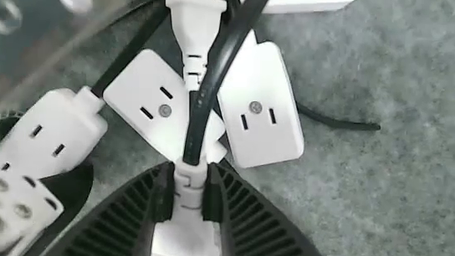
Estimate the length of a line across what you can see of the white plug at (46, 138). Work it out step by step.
True span: about 3.0 cm
Endpoints: (23, 117), (77, 165)
Span in pixels = sqrt((77 - 23)^2 + (165 - 117)^2) = 72 px
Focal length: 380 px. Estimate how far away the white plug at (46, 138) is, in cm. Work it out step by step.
Distance from the camera = focal length * true span / span in pixels = 380 * 3.0 / 72 = 15.8 cm
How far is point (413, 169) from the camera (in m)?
0.184
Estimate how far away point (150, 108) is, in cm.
16.1
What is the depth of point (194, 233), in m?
0.134
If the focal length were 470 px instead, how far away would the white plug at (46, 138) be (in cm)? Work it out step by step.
Distance from the camera = focal length * true span / span in pixels = 470 * 3.0 / 72 = 19.6 cm
